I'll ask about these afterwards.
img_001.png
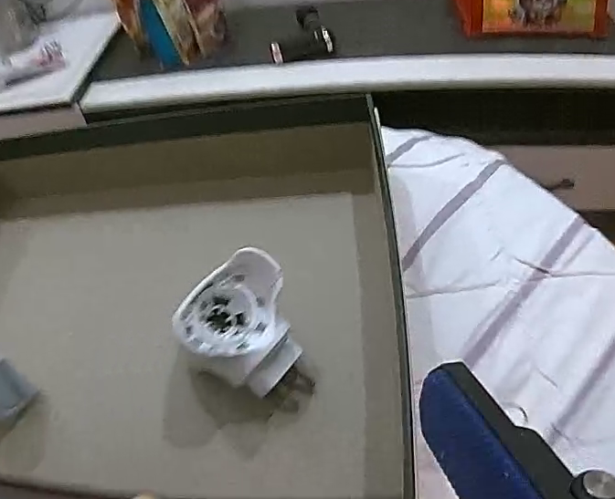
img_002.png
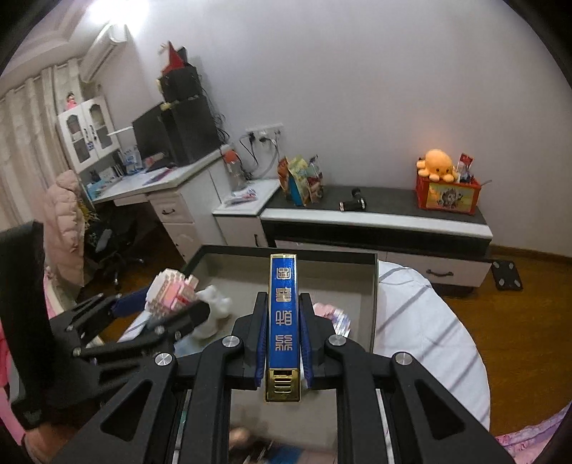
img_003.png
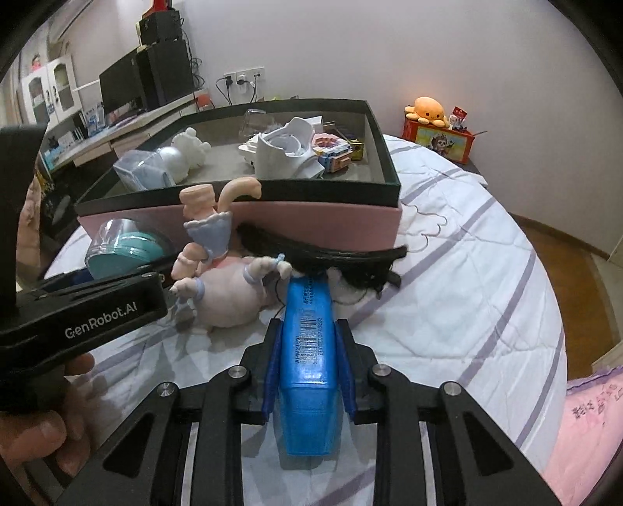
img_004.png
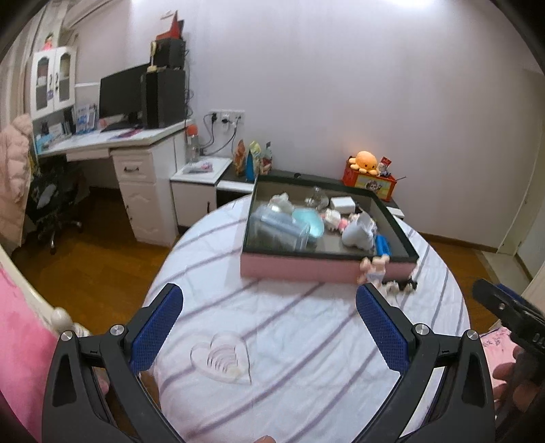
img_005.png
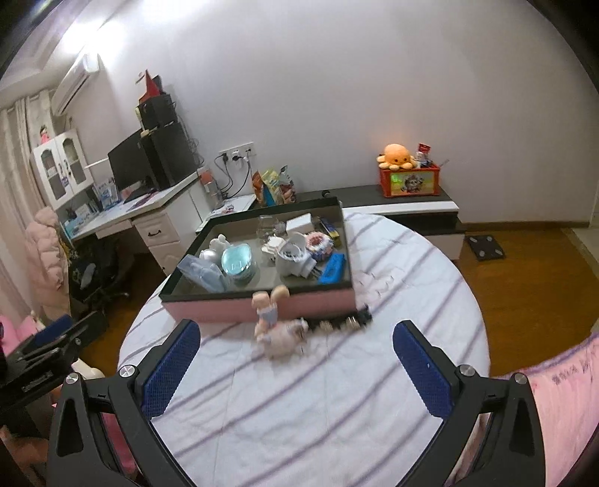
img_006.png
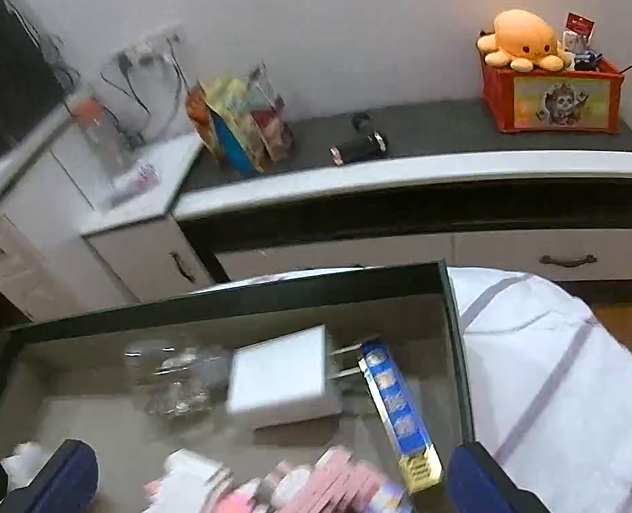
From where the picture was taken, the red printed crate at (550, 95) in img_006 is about 79.9cm away.
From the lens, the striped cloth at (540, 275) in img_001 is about 29.4cm away.
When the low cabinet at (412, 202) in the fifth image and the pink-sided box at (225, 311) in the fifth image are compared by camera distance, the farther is the low cabinet.
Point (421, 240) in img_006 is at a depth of 92.9cm.
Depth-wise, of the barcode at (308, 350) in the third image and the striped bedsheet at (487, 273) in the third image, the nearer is the barcode.
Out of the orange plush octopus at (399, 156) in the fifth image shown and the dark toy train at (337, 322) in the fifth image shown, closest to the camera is the dark toy train.
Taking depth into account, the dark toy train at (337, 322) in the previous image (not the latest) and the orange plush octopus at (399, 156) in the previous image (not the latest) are 106.5cm apart.
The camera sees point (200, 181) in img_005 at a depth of 135.7cm.
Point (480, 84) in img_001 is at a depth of 96.8cm.
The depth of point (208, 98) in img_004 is 120.9cm.
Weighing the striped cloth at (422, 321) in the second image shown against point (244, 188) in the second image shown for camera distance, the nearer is the striped cloth at (422, 321) in the second image shown.
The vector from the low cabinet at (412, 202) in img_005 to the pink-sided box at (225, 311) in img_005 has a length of 109.7cm.
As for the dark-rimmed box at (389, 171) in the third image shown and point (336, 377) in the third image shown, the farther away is the dark-rimmed box at (389, 171) in the third image shown.
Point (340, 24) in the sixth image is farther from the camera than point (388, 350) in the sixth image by 77.0cm.
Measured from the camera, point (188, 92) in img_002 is 94.6cm away.
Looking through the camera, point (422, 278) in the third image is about 14.2cm away.
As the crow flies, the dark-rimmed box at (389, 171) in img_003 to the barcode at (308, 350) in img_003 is 10.8cm.
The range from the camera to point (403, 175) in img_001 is 35.8cm.
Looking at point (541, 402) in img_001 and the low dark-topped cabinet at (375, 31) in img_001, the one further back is the low dark-topped cabinet at (375, 31) in img_001.
